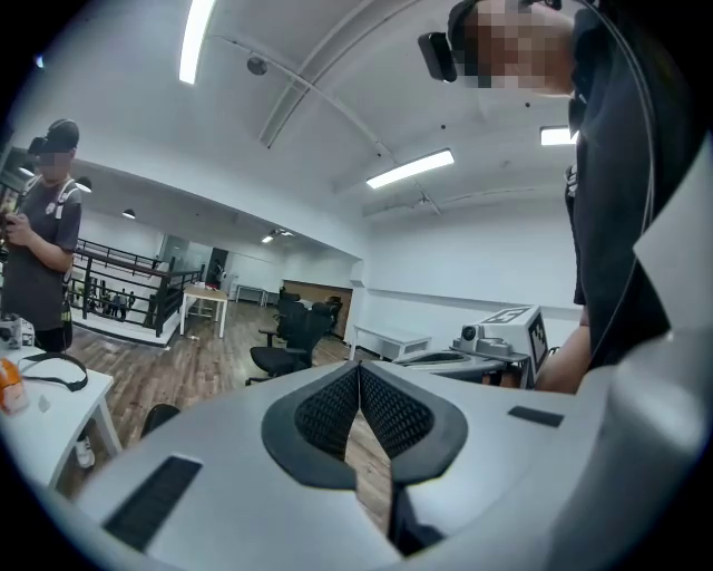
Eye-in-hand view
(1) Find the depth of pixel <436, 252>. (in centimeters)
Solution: 286.6 cm
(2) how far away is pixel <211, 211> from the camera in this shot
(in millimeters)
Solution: 4479 mm
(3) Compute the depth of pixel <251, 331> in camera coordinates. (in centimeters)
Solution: 332.2 cm
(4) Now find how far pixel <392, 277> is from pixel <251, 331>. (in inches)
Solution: 132.2 in
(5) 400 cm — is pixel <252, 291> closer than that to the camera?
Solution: No
